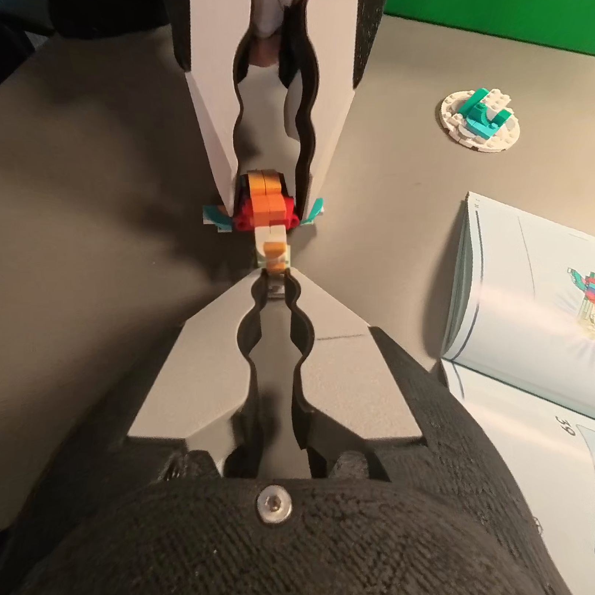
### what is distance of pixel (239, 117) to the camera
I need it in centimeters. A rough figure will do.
14 cm

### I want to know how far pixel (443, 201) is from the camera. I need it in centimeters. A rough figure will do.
21 cm

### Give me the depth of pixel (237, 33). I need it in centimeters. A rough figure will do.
12 cm

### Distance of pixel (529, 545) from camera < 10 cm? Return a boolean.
true

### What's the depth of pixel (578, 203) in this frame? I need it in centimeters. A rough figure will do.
23 cm

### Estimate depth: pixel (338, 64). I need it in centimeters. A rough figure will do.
14 cm

